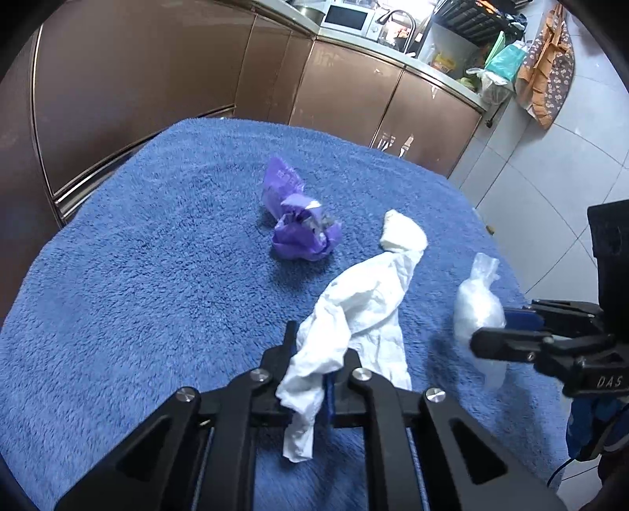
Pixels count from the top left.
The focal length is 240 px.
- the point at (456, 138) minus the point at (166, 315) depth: 79.8 cm.
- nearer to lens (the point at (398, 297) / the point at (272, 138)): The point at (398, 297).
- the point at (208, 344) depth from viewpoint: 12.6 cm.
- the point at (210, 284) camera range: 15.1 cm.
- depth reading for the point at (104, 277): 12.5 cm.
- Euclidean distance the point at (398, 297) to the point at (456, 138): 123.6 cm.
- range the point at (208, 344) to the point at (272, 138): 31.7 cm.
